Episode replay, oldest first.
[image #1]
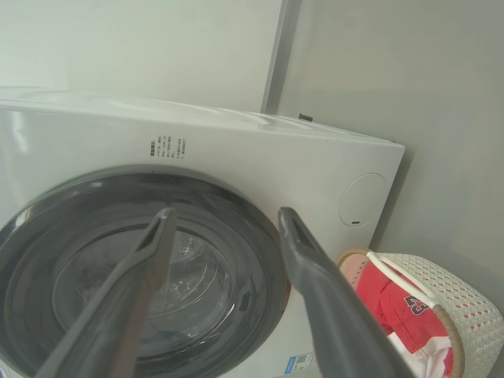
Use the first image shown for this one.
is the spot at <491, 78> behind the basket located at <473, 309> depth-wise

Yes.

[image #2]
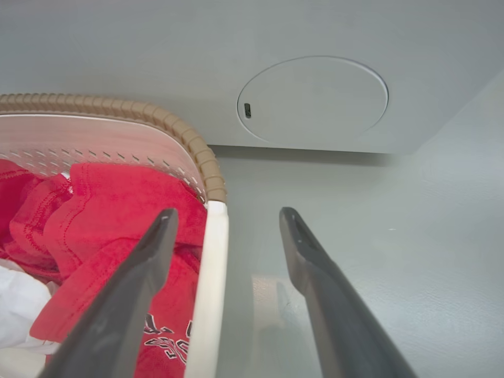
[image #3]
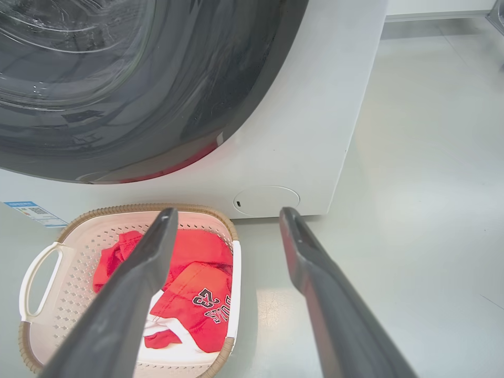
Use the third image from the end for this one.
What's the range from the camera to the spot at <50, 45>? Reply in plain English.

About 73.5 cm.

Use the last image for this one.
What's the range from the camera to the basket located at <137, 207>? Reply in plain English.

39.4 cm from the camera.

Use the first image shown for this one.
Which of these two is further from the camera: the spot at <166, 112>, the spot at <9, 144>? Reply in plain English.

The more distant is the spot at <166, 112>.

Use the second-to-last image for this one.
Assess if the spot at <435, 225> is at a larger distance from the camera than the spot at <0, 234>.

Yes.

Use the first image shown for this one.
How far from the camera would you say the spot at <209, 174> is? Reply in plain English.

Roughly 38.9 cm from the viewpoint.

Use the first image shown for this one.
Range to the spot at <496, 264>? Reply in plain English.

That's 37.5 cm.

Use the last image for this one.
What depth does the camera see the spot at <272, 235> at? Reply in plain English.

About 51.4 cm from the camera.

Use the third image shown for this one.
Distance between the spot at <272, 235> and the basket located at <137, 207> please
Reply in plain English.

Best guess: 25.7 cm.

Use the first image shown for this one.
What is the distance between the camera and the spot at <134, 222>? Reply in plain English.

36.5 cm from the camera.

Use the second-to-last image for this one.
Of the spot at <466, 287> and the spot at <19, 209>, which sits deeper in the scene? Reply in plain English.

The spot at <466, 287> is the more distant one.

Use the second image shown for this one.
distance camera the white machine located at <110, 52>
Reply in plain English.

Maybe 15.0 cm.

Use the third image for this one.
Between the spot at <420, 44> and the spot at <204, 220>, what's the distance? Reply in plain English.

Somewhere around 88.2 cm.

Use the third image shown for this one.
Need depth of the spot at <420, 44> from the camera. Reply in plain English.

83.7 cm.

